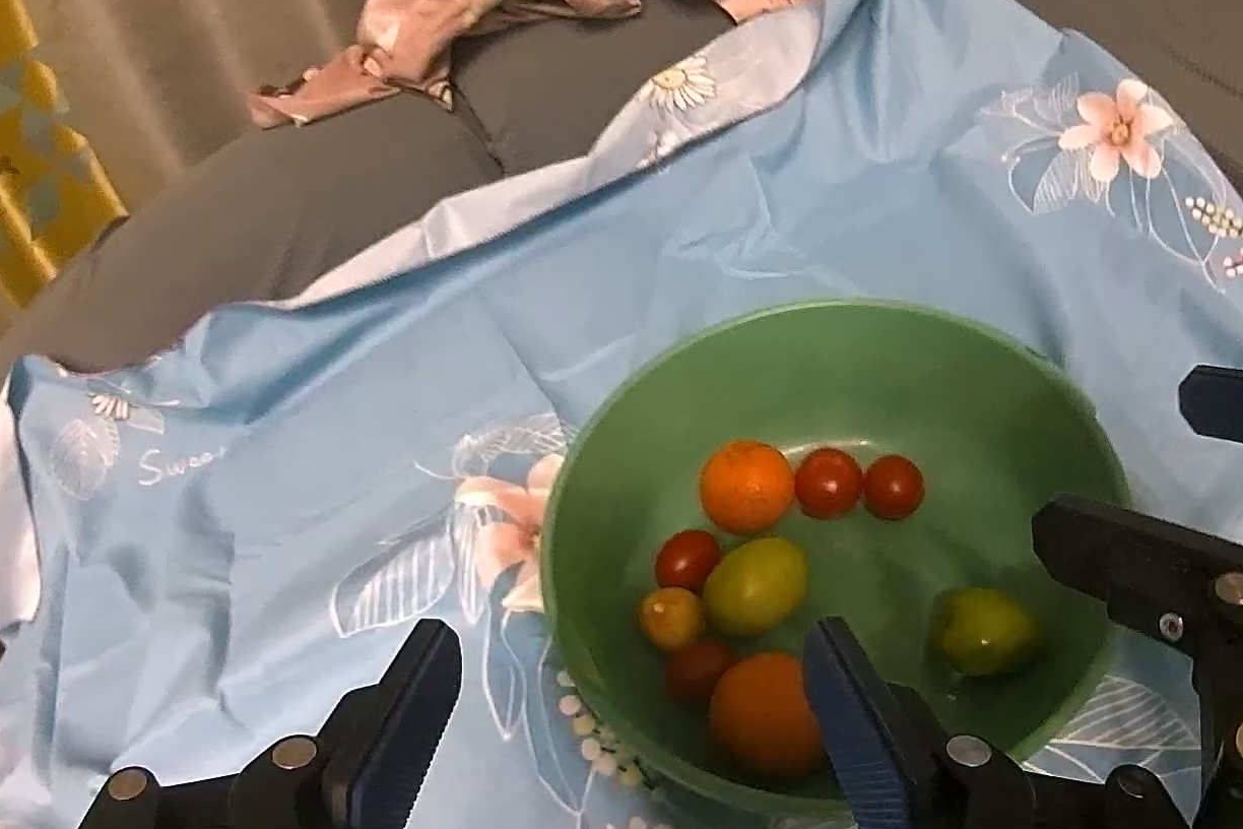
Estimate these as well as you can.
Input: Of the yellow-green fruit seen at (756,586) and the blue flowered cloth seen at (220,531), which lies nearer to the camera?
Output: yellow-green fruit
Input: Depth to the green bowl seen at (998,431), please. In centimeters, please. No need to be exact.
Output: 24
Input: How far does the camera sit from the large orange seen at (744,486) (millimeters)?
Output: 265
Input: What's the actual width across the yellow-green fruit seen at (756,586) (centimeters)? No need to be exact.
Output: 4
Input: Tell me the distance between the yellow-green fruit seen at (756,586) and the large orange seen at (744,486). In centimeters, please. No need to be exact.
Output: 5
